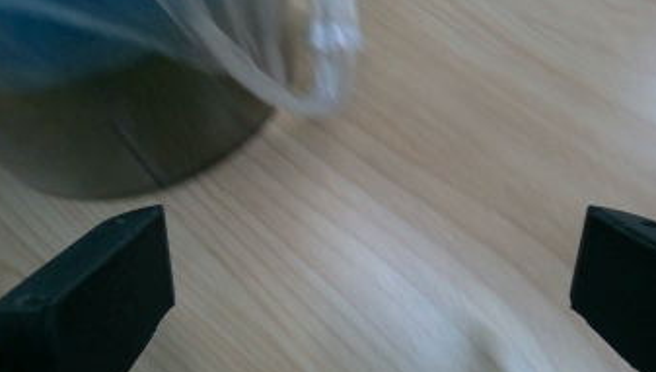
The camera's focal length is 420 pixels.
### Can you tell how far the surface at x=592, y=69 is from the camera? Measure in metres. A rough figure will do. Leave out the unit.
0.18

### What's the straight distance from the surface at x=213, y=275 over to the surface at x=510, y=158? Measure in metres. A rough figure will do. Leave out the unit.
0.12

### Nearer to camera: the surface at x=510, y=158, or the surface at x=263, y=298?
surface at x=263, y=298

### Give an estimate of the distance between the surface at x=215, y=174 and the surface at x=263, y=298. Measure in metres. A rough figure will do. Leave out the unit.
0.06

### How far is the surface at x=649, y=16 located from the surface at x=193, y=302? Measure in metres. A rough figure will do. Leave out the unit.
0.24

